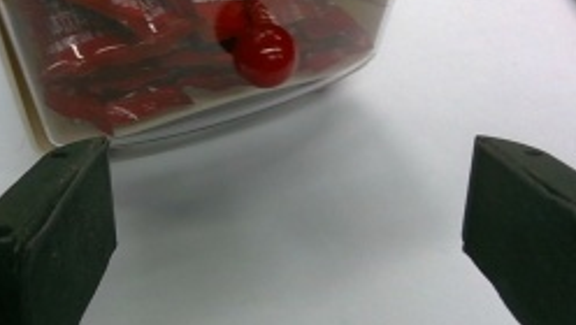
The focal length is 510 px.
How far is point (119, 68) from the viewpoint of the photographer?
0.442ft

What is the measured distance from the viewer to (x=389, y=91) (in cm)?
21.3

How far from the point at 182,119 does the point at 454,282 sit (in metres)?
0.10

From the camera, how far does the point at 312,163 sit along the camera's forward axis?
0.603 ft

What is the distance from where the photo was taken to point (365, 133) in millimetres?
196

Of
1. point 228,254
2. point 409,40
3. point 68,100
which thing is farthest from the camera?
point 409,40

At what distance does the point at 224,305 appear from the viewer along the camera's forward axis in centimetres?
14.7

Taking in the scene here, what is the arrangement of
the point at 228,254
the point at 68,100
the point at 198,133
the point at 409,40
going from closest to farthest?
the point at 68,100 < the point at 228,254 < the point at 198,133 < the point at 409,40

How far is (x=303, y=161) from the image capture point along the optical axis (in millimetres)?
184

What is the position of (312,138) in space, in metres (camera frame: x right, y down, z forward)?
(0.009, -0.009, 0.191)

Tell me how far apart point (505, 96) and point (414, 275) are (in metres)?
0.10

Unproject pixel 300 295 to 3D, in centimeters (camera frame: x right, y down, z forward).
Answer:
(0.3, 3.9, 15.2)

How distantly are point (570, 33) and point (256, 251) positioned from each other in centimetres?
20.1

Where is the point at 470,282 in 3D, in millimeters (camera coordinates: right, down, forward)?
(56, 37, 163)

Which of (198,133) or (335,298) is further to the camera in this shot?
(198,133)

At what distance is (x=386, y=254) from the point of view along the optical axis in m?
0.17

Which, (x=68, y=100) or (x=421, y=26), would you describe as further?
(x=421, y=26)

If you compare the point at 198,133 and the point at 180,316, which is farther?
the point at 198,133

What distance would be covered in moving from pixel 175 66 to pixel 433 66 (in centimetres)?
12.9

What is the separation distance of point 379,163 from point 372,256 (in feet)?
0.13

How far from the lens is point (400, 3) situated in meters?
0.26

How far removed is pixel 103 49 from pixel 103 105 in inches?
0.72

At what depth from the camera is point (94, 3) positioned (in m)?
0.12
